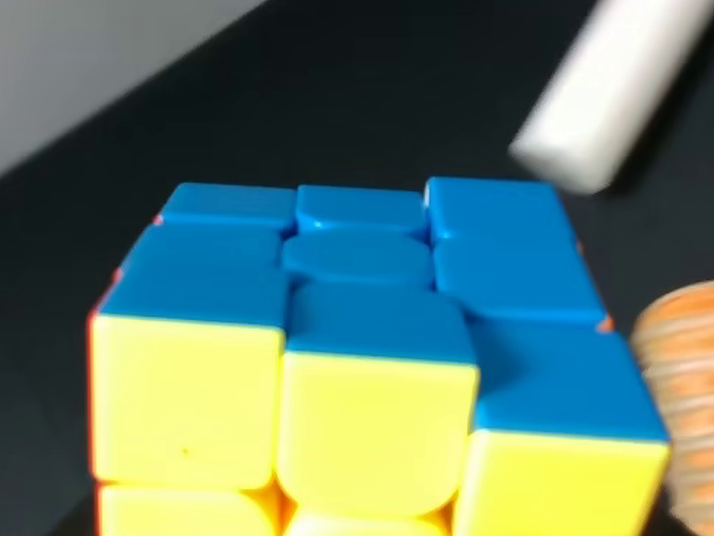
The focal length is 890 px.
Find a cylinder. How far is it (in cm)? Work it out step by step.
Position in the image: (621, 72)
Edges: (578, 35), (668, 90)
Apparent size = √((668 − 578)² + (90 − 35)²) = 105 px
Physical size ≈ 5.6 cm
Distance from the camera = focal length × physical size / apparent size = 890 × 5.6 / 105 = 47.5 cm
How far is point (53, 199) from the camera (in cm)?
61.0
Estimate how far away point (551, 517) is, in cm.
8.1
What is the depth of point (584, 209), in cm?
48.3
